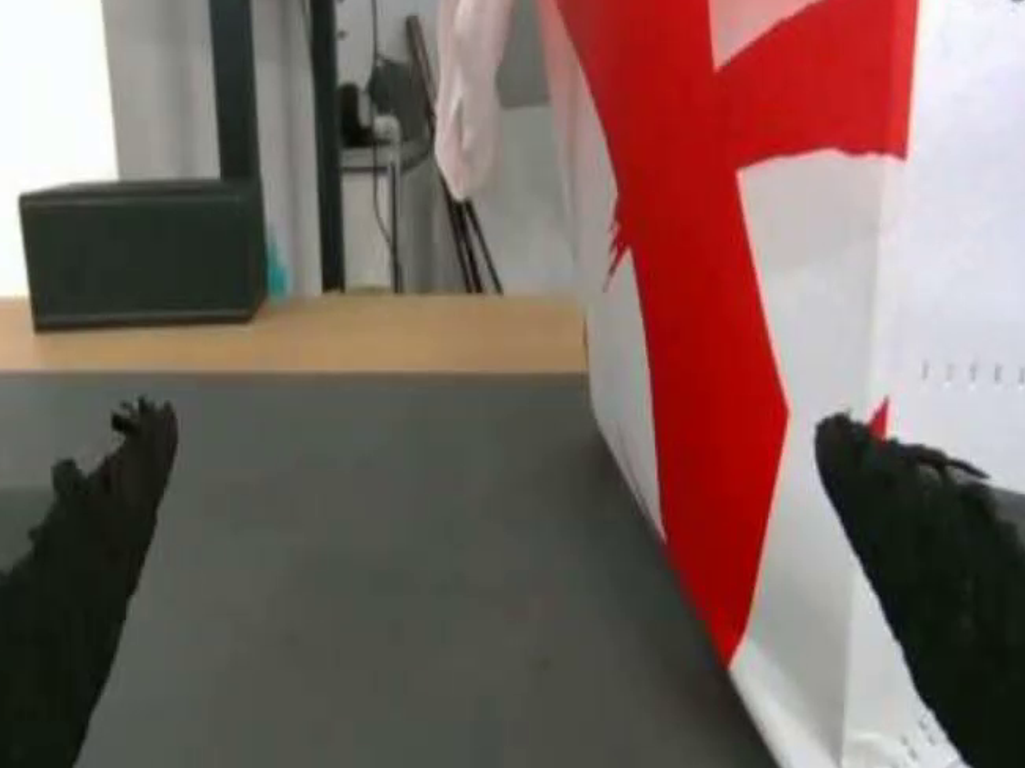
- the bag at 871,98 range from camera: 16.8 cm
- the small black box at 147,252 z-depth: 71.0 cm
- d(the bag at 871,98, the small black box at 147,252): 65.4 cm
